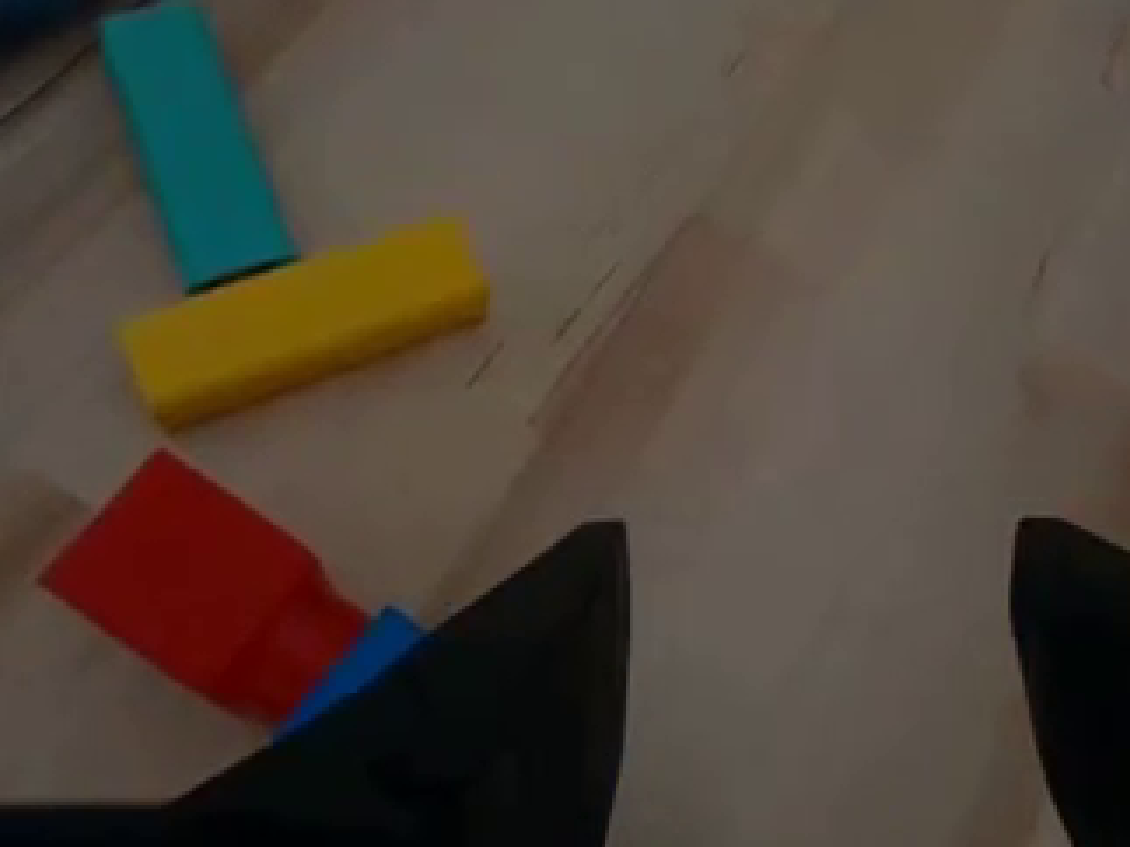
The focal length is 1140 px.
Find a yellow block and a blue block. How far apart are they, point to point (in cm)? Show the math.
Yellow block: pixel (344, 306), depth: about 24.9 cm
Blue block: pixel (211, 194), depth: about 25.5 cm
Offset across the image: about 4.1 cm
Depth offset = 25.5 - 24.9 = 0.6 cm
Total distance = sqrt(offset across the image^2 + depth offset^2) = sqrt(4.1^2 + 0.6^2) = 4.1 cm
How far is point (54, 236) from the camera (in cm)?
25.8
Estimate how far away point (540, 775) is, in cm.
7.4
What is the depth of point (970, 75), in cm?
33.0
